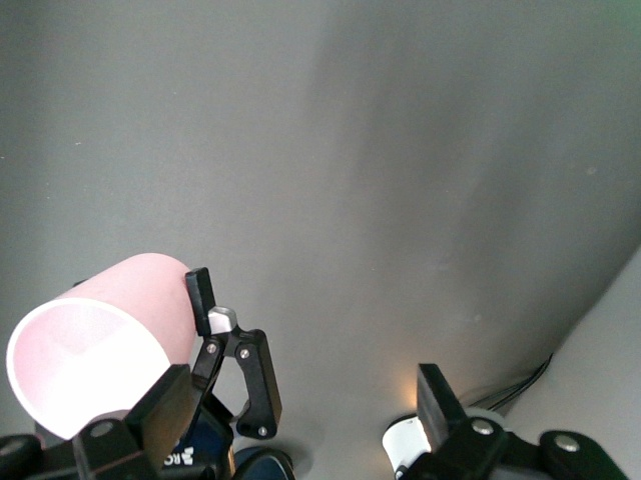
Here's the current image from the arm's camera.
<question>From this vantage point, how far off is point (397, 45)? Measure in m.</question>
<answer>0.519 m</answer>
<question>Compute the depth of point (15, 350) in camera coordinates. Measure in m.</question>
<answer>0.200 m</answer>
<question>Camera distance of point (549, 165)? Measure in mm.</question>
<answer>613 mm</answer>
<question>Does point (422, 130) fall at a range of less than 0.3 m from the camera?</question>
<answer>nope</answer>
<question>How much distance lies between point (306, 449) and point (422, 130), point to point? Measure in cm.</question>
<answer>72.9 cm</answer>
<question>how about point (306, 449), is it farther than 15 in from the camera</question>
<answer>yep</answer>
